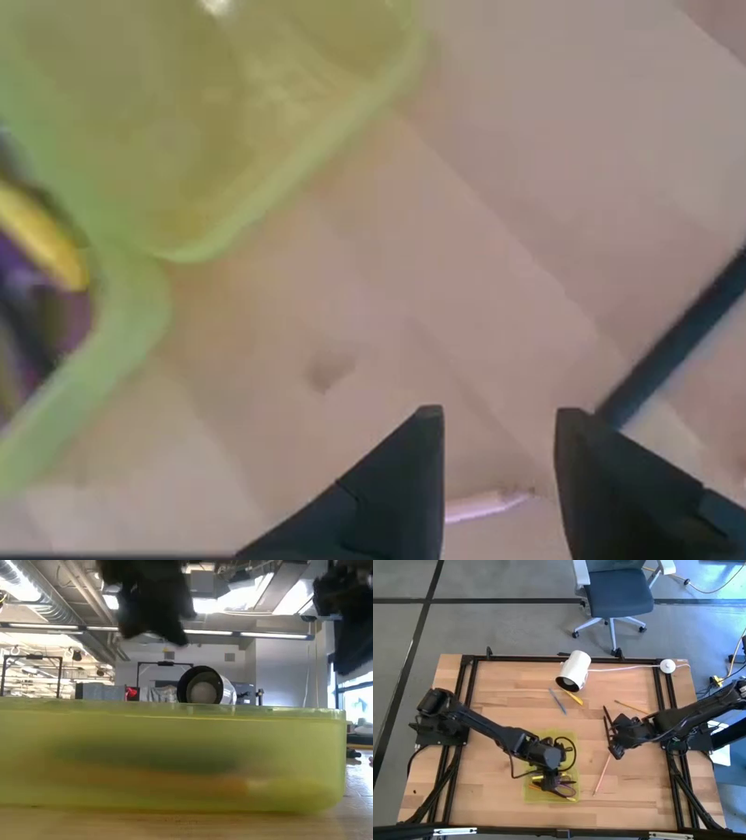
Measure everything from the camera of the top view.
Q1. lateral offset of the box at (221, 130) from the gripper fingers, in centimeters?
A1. 10.4 centimeters to the left.

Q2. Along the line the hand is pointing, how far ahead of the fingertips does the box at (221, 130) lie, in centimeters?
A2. 17.2 centimeters.

